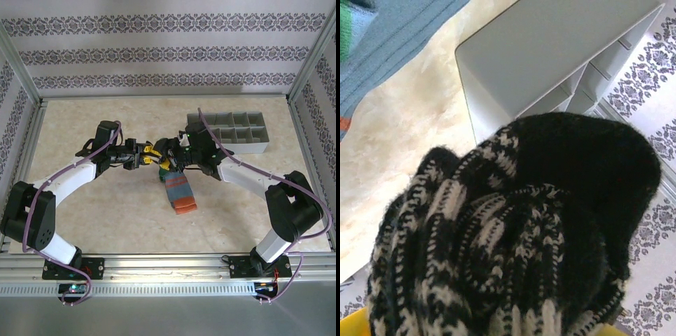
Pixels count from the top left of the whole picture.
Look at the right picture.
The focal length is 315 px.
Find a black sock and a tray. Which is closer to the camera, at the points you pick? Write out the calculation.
Black sock: pixel (506, 271), depth: about 6.1 cm
Tray: pixel (538, 56), depth: about 24.4 cm
Depths: 6.1 < 24.4
Closer: black sock
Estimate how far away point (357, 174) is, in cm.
32.8
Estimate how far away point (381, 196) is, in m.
0.422
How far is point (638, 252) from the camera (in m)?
0.719
